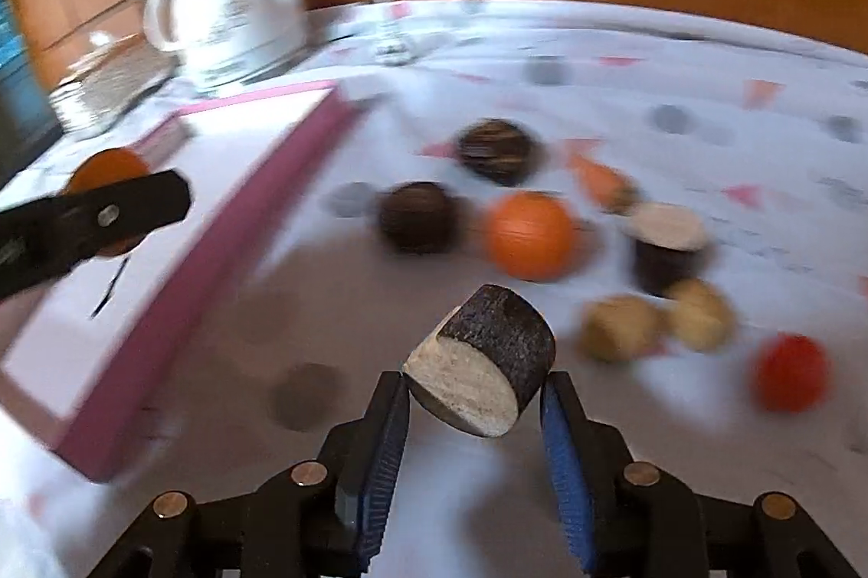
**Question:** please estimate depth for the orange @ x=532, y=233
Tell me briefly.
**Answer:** 0.187 m from the camera.

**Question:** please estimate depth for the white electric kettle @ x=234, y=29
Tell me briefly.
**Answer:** 0.408 m from the camera.

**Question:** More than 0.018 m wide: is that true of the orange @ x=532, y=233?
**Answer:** yes

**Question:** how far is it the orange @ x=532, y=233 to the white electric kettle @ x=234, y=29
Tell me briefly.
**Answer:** Approximately 0.419 m.

